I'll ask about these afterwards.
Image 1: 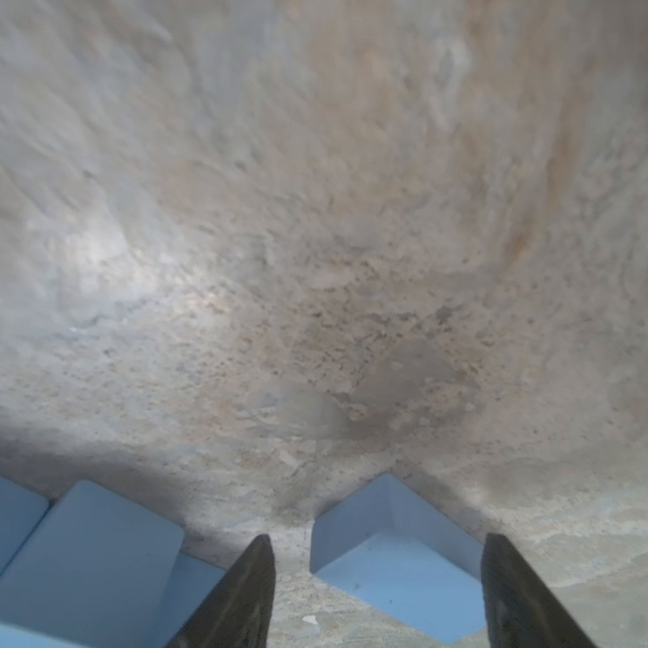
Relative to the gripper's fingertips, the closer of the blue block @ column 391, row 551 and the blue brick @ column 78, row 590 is the blue block.
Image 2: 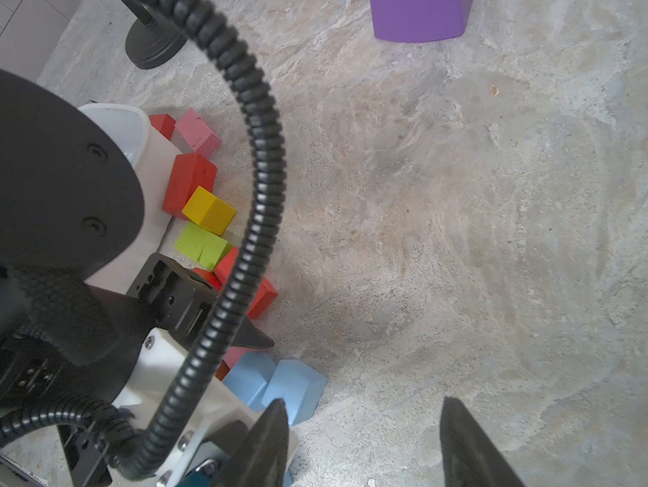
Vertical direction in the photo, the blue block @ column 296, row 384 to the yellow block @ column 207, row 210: up.
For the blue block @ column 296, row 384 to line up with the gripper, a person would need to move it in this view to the right.
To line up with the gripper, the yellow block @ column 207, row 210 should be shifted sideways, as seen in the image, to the right.
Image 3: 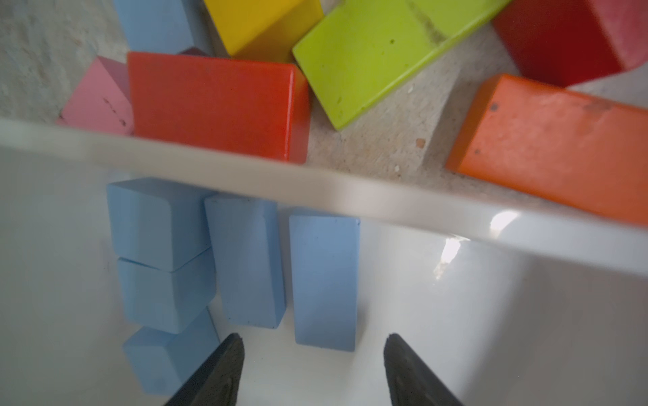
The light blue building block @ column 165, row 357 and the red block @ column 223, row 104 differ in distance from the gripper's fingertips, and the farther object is the red block.
